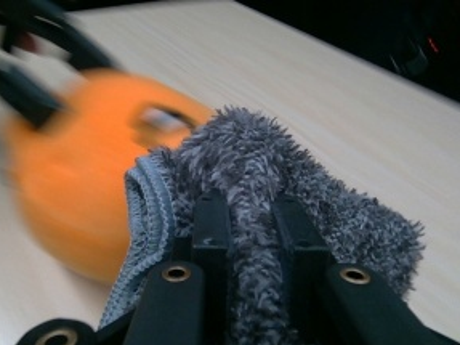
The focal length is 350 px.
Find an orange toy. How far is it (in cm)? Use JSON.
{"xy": [71, 159], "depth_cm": 16.3}
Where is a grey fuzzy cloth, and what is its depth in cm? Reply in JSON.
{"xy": [239, 158], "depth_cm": 10.3}
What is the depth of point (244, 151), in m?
0.10
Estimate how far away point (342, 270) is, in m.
0.07
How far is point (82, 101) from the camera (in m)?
0.18
